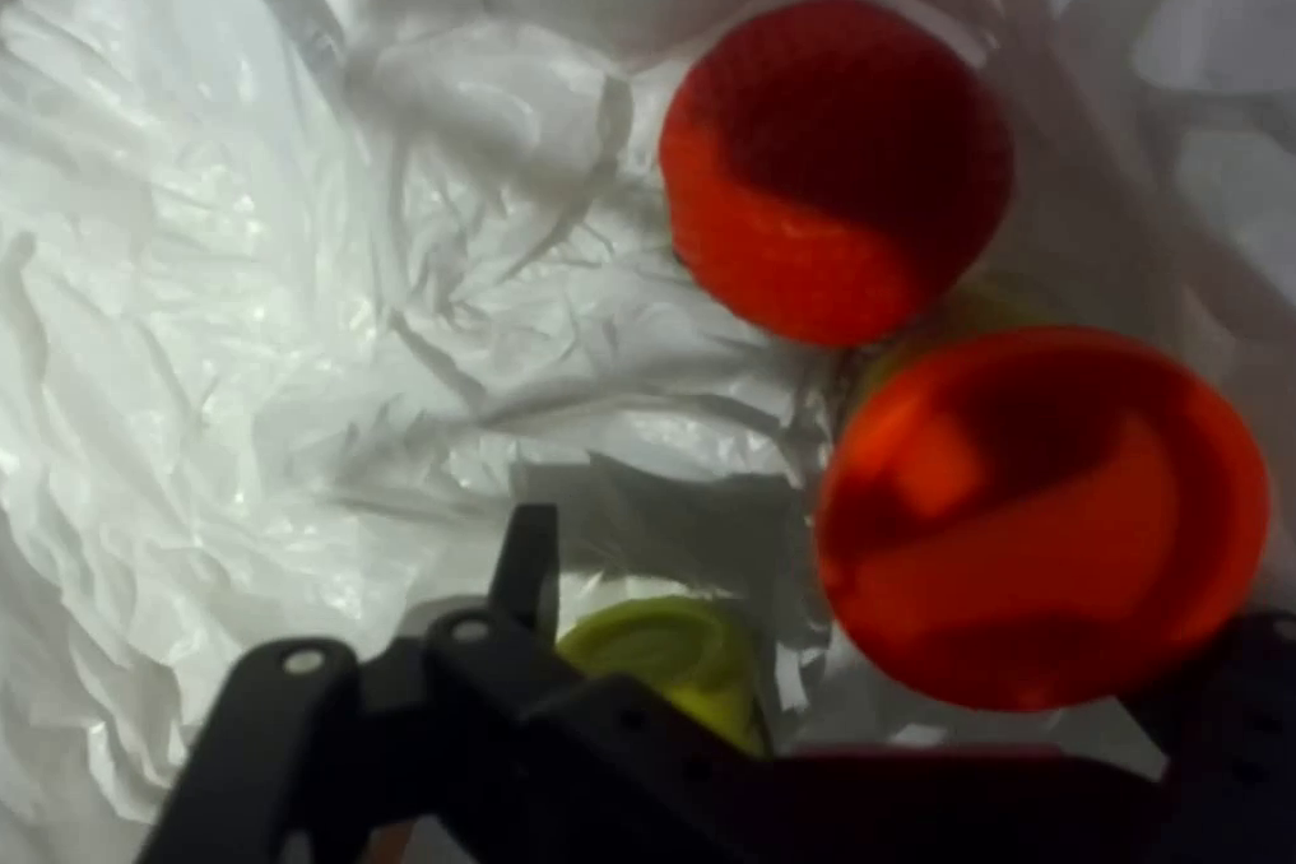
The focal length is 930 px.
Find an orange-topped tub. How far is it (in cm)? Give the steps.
Position in the image: (1039, 519)
Endpoints: (816, 540), (1268, 495)
Span in pixels = sqrt((1268 - 816)^2 + (540 - 495)^2) = 454 px
Actual span: about 5.2 cm
Depth = focal length * actual span / span in pixels = 930 * 5.2 / 454 = 10.7 cm
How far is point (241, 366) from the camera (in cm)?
16.5
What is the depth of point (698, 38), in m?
0.133
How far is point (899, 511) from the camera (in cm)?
11.6
